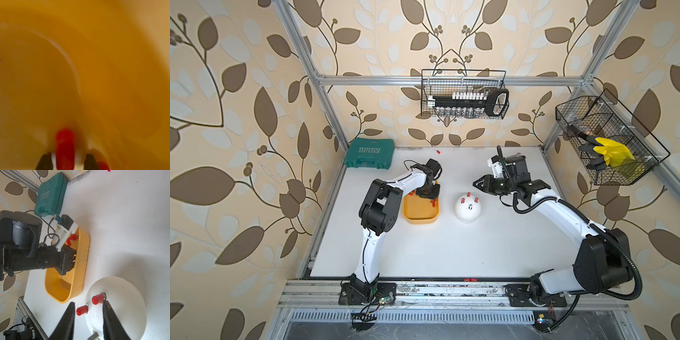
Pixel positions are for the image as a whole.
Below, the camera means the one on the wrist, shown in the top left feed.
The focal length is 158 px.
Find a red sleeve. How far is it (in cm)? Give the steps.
Pixel: (64, 144)
Edges: (55, 151), (75, 151)
Apparent span = 75 - 55 = 20 px
Real span ≈ 1.1 cm
Distance = focal length * real span / apparent span = 158 * 1.1 / 20 = 8.7 cm
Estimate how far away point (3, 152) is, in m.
0.092
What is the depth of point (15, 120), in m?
0.088
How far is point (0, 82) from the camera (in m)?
0.083
